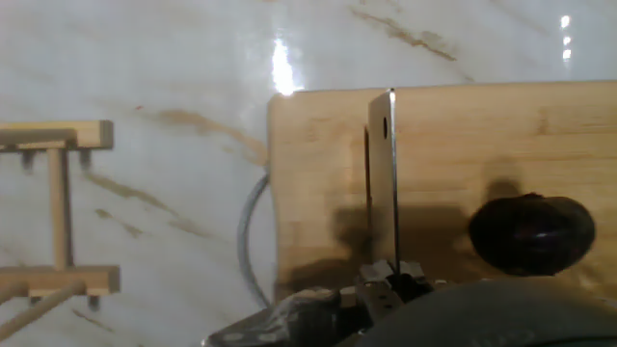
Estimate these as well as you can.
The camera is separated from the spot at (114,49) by 0.30 metres.
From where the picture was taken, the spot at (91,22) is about 0.30 metres away.
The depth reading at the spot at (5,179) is 0.30 metres.
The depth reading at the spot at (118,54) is 0.30 metres.
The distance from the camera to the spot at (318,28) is 0.30 metres.
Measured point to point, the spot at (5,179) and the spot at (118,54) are 0.12 metres apart.
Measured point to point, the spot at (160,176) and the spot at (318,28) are 0.15 metres apart.
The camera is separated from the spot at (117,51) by 0.30 metres.
